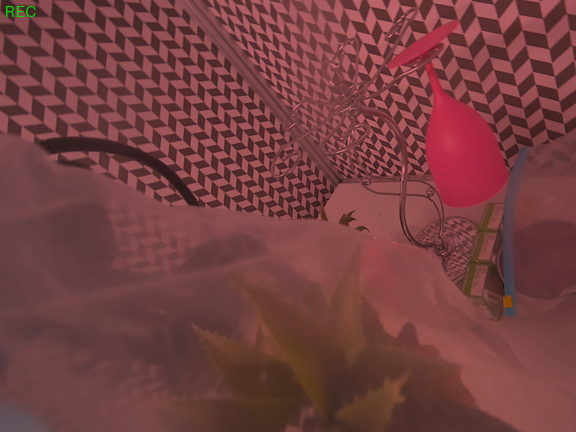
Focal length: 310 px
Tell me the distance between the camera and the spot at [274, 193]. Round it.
0.88 metres.
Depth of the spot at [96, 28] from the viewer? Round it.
0.65 metres.
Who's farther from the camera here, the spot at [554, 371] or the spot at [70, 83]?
The spot at [70, 83].
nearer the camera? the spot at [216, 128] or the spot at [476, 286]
The spot at [476, 286].
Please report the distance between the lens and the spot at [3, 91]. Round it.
0.59 metres.
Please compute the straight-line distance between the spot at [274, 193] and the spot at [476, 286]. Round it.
0.60 metres.
